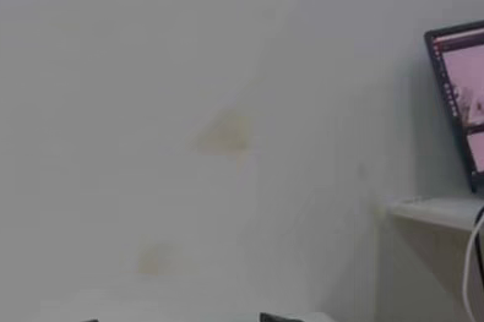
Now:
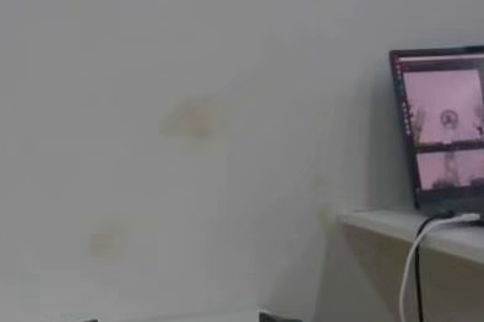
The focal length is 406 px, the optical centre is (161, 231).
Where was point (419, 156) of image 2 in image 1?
[470, 137]
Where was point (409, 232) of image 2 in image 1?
[467, 220]
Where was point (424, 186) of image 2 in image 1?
[480, 168]
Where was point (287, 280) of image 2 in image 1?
[341, 281]
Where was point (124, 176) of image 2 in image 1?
[165, 196]
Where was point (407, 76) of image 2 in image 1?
[447, 56]
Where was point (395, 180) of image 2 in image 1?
[446, 165]
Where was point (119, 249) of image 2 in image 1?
[168, 266]
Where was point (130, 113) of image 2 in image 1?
[164, 135]
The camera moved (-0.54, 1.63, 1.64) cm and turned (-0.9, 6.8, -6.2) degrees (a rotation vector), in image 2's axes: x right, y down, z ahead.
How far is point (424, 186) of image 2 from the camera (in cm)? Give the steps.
Same point in image 1: (480, 168)
Lens distortion: too large to triangulate
Depth: about 67.2 cm
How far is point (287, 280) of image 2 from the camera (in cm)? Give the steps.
Same point in image 1: (341, 281)
Lens distortion: small
With the camera's turn undone = (341, 281) rotated by (0.9, -6.8, 6.2) degrees = (280, 288)
Parallax in y = 288 - 280 = 8 px, too small to triangulate
Depth: about 72.3 cm
